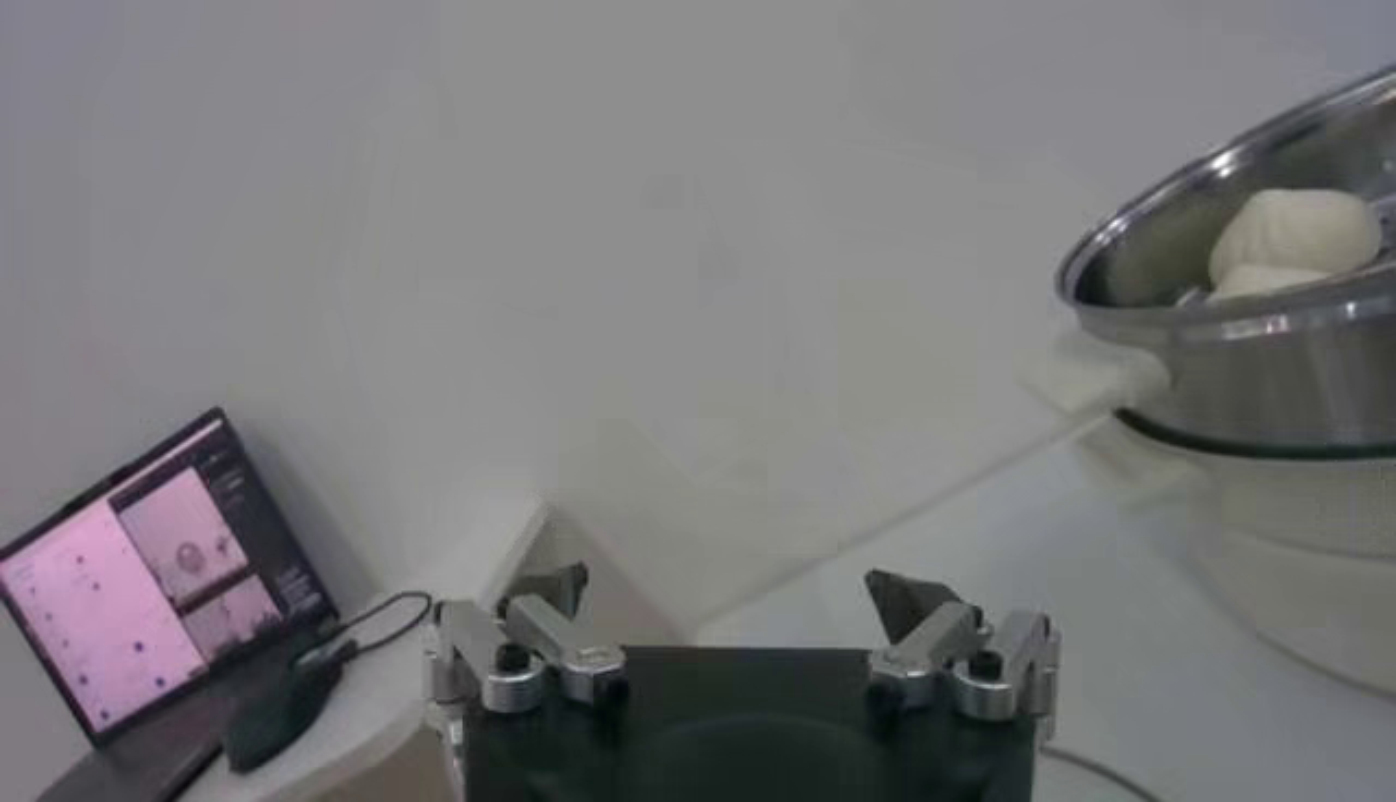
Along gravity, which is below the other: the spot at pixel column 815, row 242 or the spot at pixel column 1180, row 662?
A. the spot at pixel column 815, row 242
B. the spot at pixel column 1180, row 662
B. the spot at pixel column 1180, row 662
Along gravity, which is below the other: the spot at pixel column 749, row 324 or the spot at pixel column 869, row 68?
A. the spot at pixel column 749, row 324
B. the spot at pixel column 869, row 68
A. the spot at pixel column 749, row 324
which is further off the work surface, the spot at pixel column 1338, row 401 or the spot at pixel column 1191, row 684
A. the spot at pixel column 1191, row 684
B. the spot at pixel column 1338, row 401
B. the spot at pixel column 1338, row 401
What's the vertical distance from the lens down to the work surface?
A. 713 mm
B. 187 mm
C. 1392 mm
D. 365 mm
D. 365 mm
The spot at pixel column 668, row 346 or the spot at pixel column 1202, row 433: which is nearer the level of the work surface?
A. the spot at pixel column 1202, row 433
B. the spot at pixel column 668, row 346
A. the spot at pixel column 1202, row 433
